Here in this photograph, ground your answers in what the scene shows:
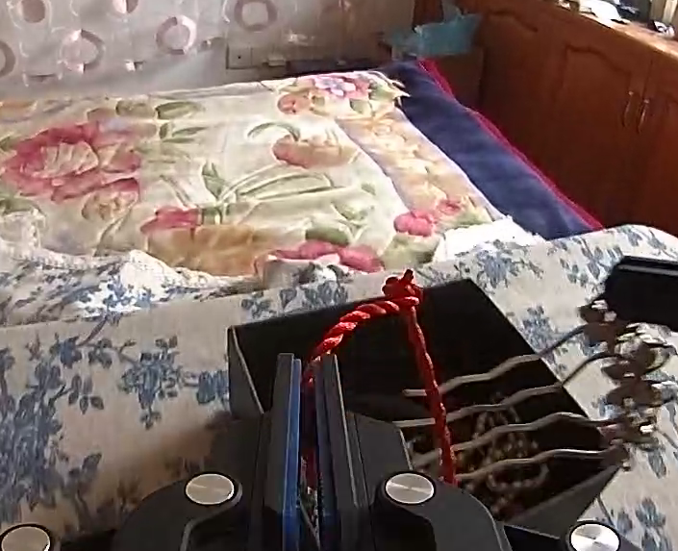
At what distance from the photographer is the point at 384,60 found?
81.45 inches

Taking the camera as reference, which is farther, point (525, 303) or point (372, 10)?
point (372, 10)

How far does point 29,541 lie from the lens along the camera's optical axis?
2.60 inches

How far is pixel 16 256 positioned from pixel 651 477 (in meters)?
0.807

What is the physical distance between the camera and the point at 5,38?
1.622m

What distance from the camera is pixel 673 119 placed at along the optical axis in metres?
1.287

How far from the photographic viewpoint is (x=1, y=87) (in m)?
1.717

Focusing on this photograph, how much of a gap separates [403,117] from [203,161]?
486 millimetres

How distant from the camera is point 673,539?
0.243 metres

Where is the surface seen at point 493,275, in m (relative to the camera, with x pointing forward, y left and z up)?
(0.400, -0.107, -0.001)

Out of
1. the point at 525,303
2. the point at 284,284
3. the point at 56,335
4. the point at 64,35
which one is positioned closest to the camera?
the point at 56,335

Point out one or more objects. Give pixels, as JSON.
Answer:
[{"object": "hairpin-like silver metal ornament", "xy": [624, 368]}]

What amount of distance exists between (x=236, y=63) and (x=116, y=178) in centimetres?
121.4

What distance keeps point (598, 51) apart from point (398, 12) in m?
0.955

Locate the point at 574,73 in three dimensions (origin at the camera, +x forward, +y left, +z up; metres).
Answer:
(1.557, -0.695, 0.573)

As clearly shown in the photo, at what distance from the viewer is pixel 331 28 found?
2.067 meters

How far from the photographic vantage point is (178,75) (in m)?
1.986

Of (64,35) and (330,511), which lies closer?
(330,511)
